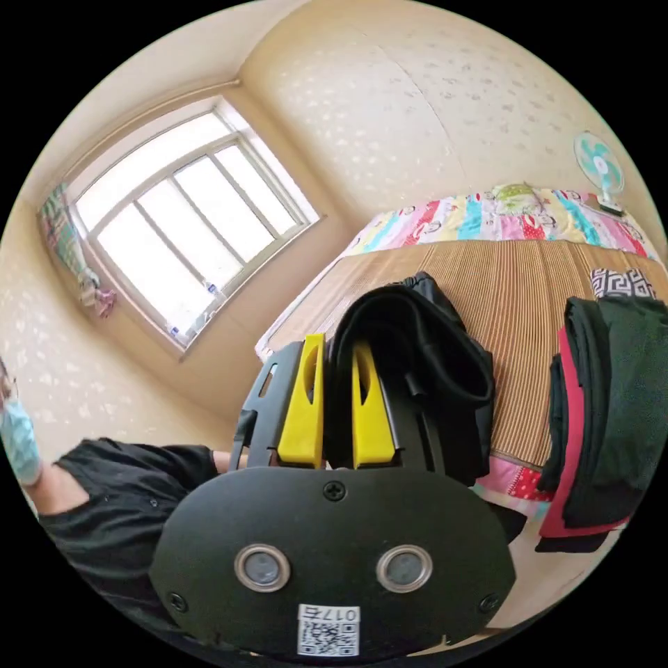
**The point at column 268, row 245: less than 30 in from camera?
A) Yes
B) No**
B

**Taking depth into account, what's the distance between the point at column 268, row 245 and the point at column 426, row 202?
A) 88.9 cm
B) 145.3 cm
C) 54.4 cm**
B

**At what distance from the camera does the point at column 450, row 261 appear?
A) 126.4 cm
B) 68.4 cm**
B

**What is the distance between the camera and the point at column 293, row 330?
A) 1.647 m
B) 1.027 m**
B

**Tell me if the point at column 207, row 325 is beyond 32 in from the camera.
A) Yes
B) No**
A

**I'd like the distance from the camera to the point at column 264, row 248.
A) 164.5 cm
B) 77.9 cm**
A

